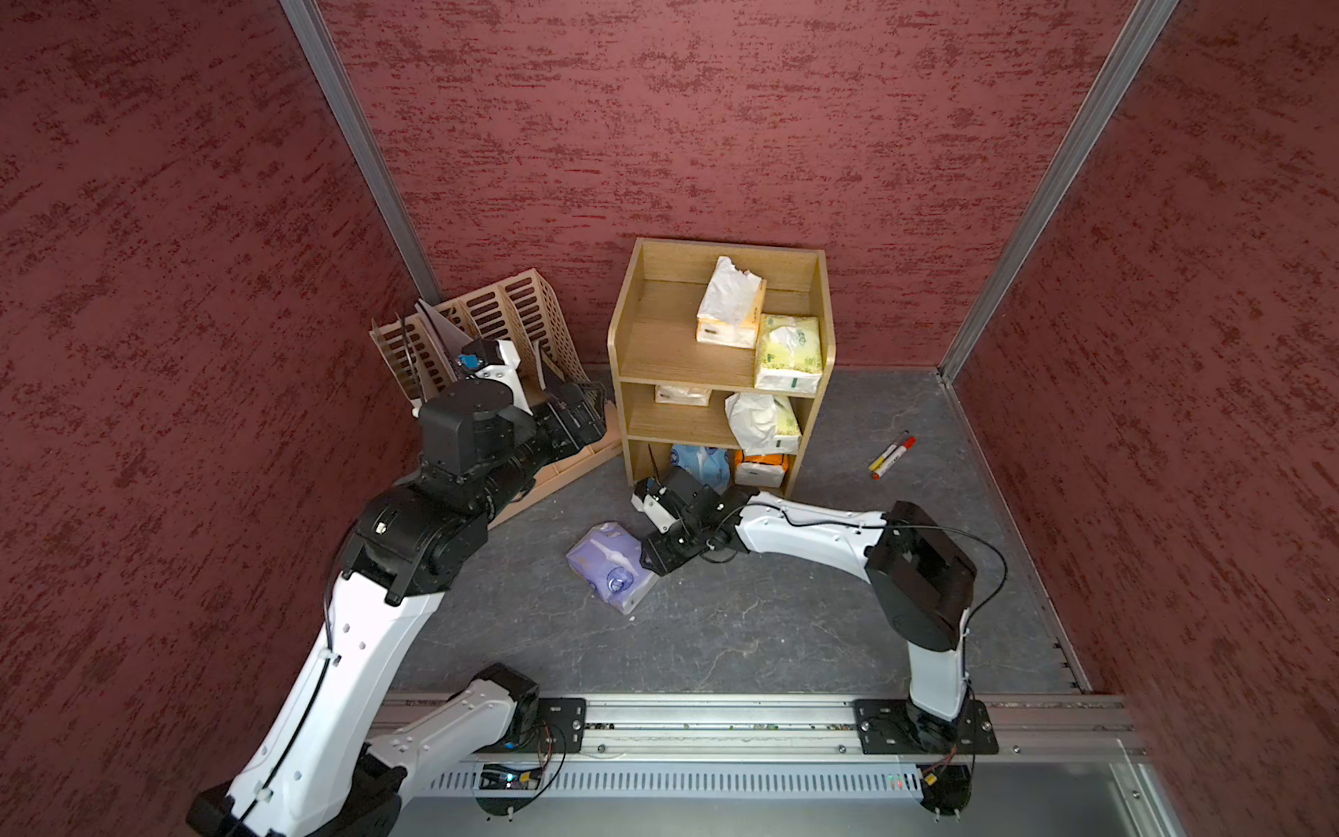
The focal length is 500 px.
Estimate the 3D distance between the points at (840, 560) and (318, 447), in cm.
77.8
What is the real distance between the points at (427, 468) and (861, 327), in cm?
102.0
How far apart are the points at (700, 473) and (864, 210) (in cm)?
58.7
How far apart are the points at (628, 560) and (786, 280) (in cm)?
56.0
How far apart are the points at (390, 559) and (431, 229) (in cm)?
82.3
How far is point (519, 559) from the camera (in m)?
0.927
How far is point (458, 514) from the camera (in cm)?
42.5
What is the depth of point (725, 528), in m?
0.634
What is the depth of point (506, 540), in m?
0.949
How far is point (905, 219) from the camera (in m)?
0.975
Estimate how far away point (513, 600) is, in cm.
88.1
